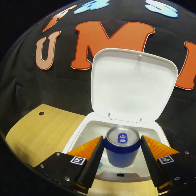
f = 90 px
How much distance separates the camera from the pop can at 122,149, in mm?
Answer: Maybe 94 mm.
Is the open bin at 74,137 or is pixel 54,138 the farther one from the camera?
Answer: Pixel 54,138, by depth.
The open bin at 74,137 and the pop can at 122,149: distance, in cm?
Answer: It comes to 9.8 cm.
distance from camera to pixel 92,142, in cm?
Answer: Roughly 12.1 cm from the viewpoint.
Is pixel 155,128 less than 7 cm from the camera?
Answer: no
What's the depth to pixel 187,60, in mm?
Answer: Looks like 188 mm.
